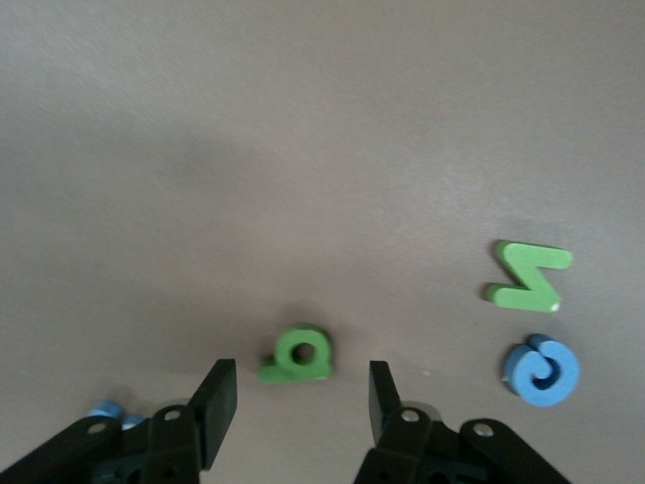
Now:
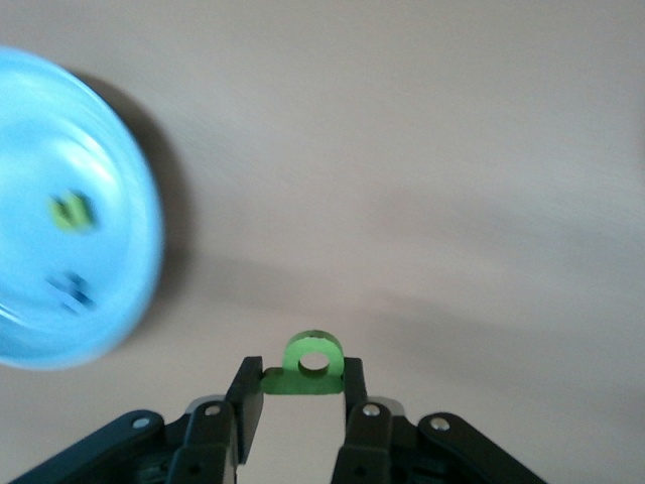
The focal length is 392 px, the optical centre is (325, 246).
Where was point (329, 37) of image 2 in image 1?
out of view
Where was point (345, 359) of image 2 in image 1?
on the gripper
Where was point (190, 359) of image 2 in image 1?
out of view
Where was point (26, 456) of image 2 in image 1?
out of view
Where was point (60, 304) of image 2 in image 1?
out of view
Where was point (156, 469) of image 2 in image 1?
on the gripper
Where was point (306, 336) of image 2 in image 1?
moved
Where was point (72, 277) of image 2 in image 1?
out of view
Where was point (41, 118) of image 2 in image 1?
out of view
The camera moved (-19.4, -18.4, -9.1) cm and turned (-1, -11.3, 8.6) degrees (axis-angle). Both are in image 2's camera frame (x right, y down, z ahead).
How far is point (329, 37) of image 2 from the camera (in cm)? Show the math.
In image 1: out of view, so can't triangulate
Estimated depth ≈ 23.1 cm
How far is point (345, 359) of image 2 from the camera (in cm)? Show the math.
In image 1: it moves with the camera, so can't triangulate
Estimated depth ≈ 15.5 cm
